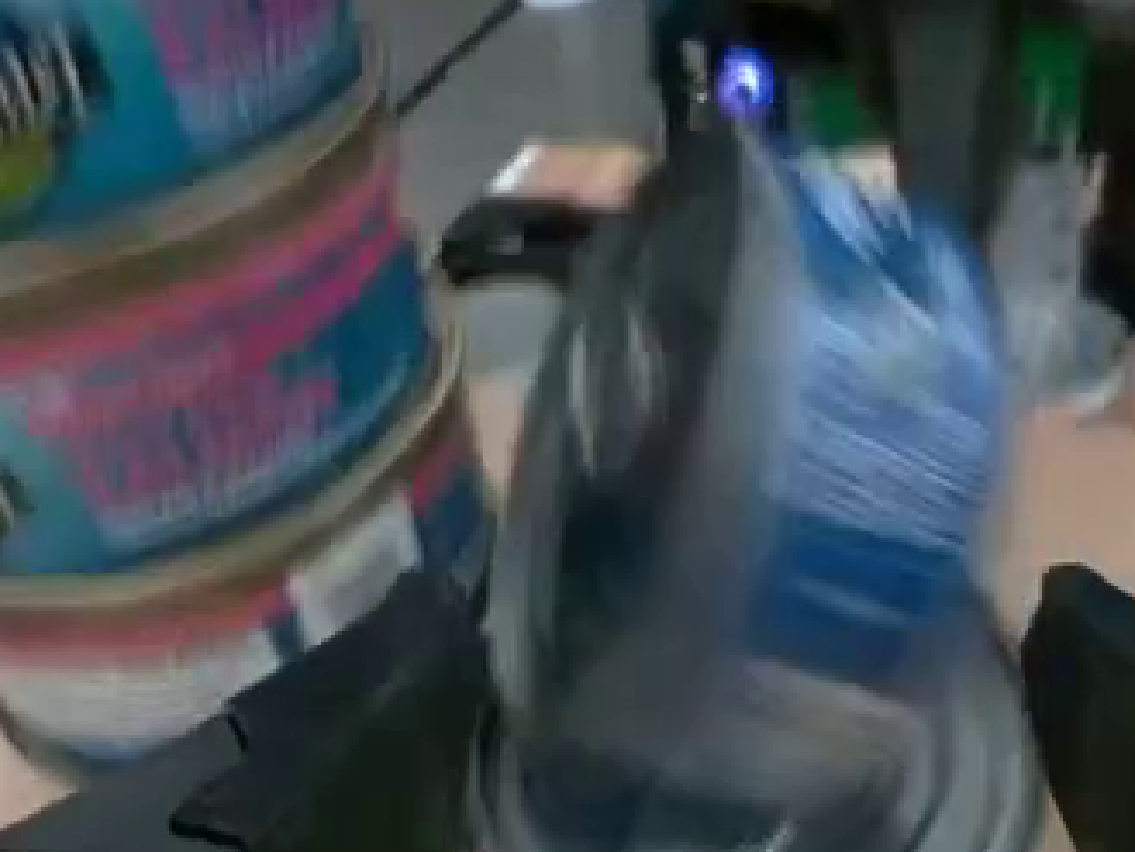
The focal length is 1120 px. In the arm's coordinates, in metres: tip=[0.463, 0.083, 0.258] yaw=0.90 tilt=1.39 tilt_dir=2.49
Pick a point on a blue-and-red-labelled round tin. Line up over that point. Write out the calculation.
Blue-and-red-labelled round tin: at (77, 401)
Where the gripper would land: (748, 625)
Error right in the image: about -0.066 m
Error up in the image: about 0.015 m
Image right, in the arm's axes = (cos(yaw), sin(yaw)) = (cos(0.90), sin(0.90)) = (0.622, 0.783)
Image up, in the arm's axes = (-sin(yaw), cos(yaw)) = (-0.783, 0.622)
Move = error right * image right + error up * image up = -0.066 * (0.622, 0.783) + 0.015 * (-0.783, 0.622) = (-0.053, -0.042) m
Goal = tip + move = (0.463, 0.083) + (-0.053, -0.042) = (0.410, 0.041) m
Distance to move = sqrt((-0.053)^2 + (-0.042)^2) = 0.068 m
Lined up already (within 0.02 m)? 0.068 >= 0.02, so no
